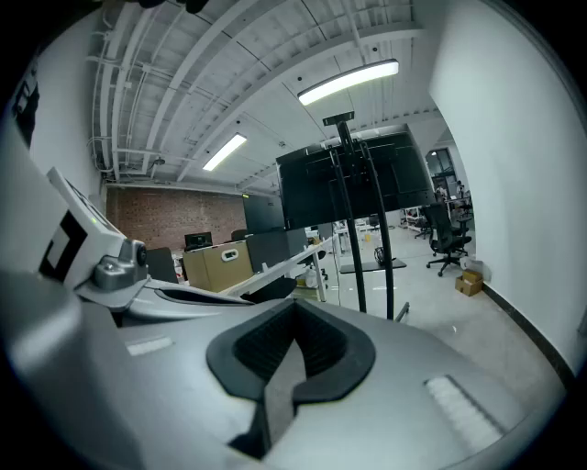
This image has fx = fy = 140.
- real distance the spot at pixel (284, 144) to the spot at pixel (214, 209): 255 cm.
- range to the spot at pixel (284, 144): 264 cm.
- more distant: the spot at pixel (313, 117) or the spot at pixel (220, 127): The spot at pixel (313, 117).
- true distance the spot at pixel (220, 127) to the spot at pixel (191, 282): 207 cm.
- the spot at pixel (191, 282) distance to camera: 71 cm.
